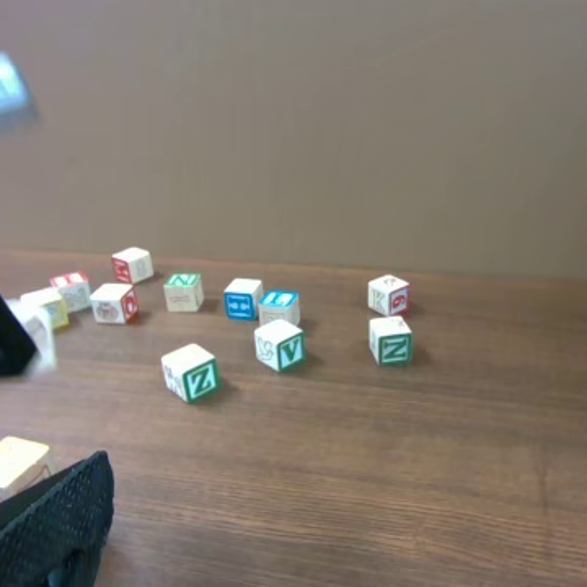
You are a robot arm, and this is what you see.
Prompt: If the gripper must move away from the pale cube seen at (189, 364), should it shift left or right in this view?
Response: Right.

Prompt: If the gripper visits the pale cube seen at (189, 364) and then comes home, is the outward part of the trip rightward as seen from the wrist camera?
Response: No.

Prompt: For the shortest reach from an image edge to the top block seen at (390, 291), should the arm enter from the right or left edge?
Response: Right.

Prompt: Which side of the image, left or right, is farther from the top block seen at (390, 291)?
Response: Left.

